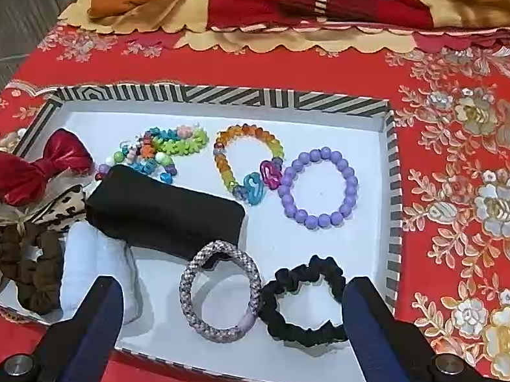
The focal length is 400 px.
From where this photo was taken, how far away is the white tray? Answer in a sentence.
From where the picture was taken, the white tray is about 15.7 inches away.
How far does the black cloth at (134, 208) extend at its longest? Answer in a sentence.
Measured end to end, the black cloth at (134, 208) is approximately 4.2 inches.
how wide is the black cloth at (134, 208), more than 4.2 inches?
No
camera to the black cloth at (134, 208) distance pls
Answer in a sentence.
The black cloth at (134, 208) is at a depth of 10.6 inches.
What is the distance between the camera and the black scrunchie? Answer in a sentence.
From where the picture was taken, the black scrunchie is about 10.0 inches away.
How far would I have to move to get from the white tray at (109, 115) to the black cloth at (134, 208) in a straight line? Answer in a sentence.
The distance of the white tray at (109, 115) from the black cloth at (134, 208) is about 6.6 inches.
